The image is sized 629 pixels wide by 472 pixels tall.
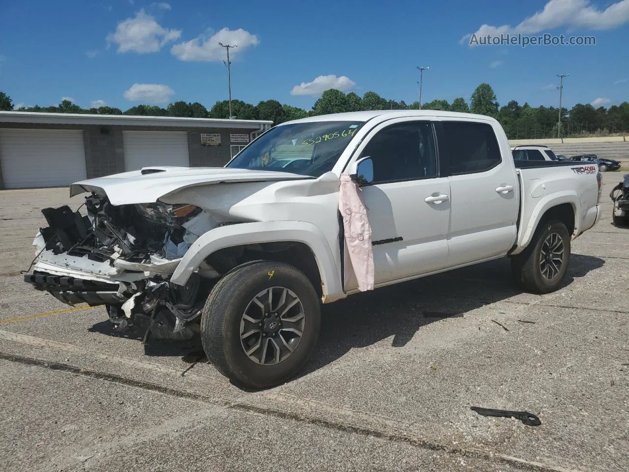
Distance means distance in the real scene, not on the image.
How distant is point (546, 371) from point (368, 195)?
6.21ft

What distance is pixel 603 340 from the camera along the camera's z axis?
4.34 metres

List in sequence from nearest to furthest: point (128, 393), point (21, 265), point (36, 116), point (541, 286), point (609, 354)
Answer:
point (128, 393)
point (609, 354)
point (541, 286)
point (21, 265)
point (36, 116)

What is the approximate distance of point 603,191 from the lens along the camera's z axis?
19.8 m

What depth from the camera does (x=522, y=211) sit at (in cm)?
524

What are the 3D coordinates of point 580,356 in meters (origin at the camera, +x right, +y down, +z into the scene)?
(2.15, 0.98, 4.01)

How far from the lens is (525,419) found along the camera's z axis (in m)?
3.08

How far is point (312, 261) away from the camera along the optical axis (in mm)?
3945

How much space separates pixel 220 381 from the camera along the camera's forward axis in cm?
360

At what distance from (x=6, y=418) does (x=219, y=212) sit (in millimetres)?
1843

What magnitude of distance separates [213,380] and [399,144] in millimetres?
2488

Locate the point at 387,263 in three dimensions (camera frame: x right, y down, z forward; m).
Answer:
(0.60, 0.22, 4.08)

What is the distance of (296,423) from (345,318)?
80.3 inches

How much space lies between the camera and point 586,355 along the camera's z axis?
403 cm

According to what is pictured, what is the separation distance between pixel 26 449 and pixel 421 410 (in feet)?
7.64

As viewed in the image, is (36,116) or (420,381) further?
(36,116)

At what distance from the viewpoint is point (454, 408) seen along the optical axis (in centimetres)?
321

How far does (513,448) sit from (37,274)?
354cm

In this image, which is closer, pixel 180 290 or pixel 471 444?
pixel 471 444

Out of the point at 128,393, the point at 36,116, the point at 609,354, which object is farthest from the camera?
the point at 36,116

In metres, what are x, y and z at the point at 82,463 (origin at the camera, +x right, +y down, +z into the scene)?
(-1.24, 1.21, 2.65)

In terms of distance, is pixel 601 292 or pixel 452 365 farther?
pixel 601 292

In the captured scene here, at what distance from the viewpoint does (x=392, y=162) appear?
13.9 ft
